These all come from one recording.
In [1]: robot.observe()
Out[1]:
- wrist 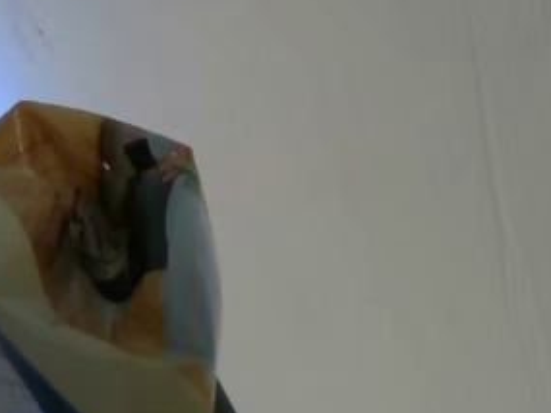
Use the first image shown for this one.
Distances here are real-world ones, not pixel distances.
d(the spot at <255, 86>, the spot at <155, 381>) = 14.4 centimetres.
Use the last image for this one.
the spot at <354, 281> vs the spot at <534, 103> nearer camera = The spot at <534, 103>.
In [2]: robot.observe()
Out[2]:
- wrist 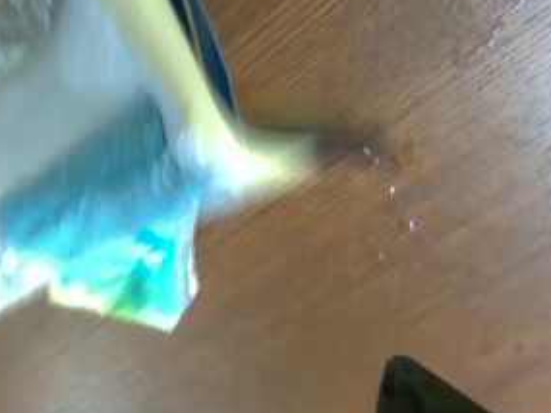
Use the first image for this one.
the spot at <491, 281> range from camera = 25.7 centimetres.
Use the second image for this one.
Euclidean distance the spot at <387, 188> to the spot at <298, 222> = 3.4 centimetres.
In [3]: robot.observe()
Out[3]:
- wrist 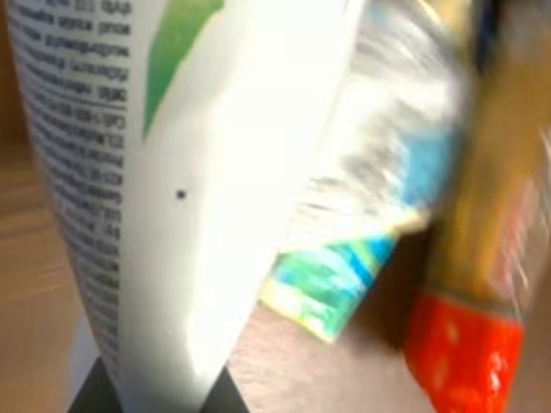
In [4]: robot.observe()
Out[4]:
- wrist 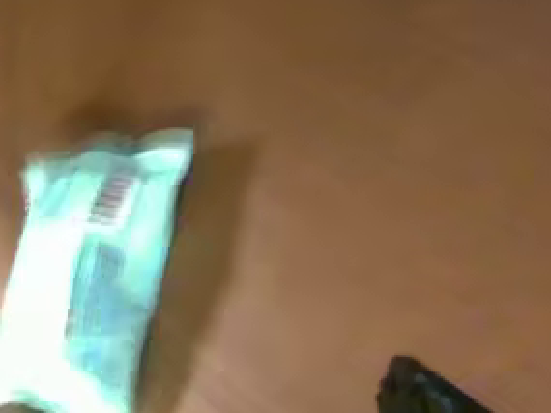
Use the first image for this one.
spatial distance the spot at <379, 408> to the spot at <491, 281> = 8.7 centimetres.
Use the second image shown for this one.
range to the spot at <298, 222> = 24.2 centimetres.
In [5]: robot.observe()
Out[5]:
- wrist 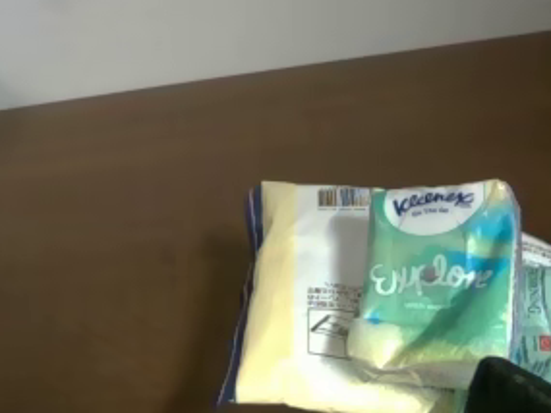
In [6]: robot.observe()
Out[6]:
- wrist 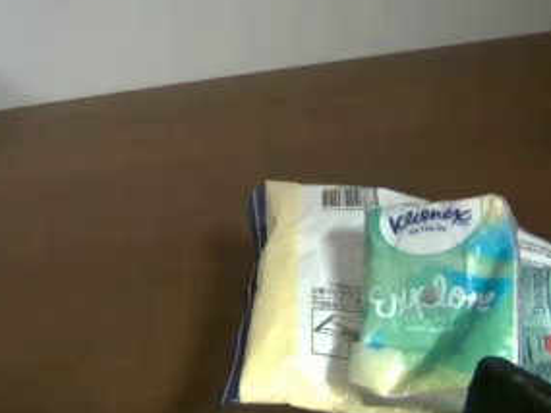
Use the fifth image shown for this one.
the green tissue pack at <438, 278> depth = 24.0 centimetres.
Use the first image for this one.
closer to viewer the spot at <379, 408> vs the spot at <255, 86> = The spot at <255, 86>.
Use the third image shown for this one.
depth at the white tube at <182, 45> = 5.9 centimetres.
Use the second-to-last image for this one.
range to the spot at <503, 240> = 23.8 centimetres.
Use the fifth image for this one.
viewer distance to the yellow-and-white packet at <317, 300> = 26.2 centimetres.
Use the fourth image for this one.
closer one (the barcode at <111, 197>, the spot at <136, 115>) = The barcode at <111, 197>.
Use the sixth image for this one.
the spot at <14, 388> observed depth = 30.8 centimetres.
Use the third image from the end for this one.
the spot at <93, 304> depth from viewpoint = 24.8 centimetres.
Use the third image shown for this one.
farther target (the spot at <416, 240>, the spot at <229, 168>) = The spot at <416, 240>.
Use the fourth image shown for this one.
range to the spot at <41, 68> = 32.8 centimetres.
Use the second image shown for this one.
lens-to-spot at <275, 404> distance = 29.0 centimetres.
